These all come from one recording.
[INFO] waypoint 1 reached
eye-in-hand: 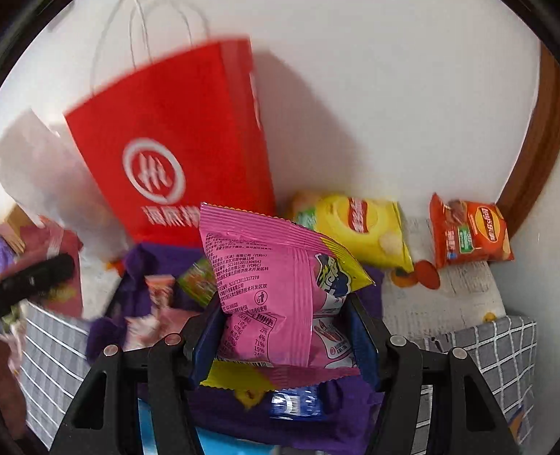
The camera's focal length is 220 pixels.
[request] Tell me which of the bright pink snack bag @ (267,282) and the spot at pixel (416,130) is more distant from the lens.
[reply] Checking the bright pink snack bag @ (267,282) against the spot at pixel (416,130), the farther from the camera turns out to be the spot at pixel (416,130).
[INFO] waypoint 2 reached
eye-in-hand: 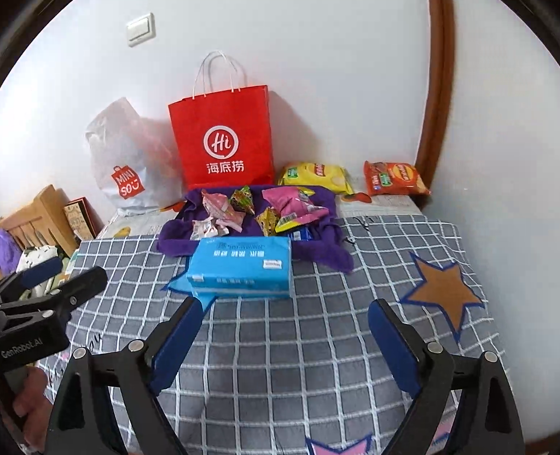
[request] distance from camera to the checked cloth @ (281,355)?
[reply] In this image, the depth of the checked cloth @ (281,355) is roughly 0.256 meters.
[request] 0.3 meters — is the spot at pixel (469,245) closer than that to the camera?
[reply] No
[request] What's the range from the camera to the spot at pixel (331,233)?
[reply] The estimated depth of the spot at pixel (331,233) from the camera is 0.393 meters.
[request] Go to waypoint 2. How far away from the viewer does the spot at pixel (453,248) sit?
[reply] Along the camera's viewing axis, the spot at pixel (453,248) is 0.398 meters out.
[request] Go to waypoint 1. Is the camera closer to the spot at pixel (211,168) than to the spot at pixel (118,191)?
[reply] Yes
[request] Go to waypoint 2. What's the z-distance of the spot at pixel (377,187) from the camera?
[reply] From the lens, the spot at pixel (377,187) is about 0.551 meters away.
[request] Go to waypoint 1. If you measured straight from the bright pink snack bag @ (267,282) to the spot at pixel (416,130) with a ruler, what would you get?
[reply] The segment joining the bright pink snack bag @ (267,282) and the spot at pixel (416,130) has a length of 0.294 meters.
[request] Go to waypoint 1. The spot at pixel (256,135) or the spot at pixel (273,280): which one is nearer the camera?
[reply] Checking the spot at pixel (256,135) against the spot at pixel (273,280), the one with less depth is the spot at pixel (273,280).
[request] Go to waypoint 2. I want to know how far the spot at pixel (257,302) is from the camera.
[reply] As far as I can tell, the spot at pixel (257,302) is 0.325 meters from the camera.
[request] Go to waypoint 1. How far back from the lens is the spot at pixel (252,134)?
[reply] The spot at pixel (252,134) lies at roughly 0.214 meters from the camera.
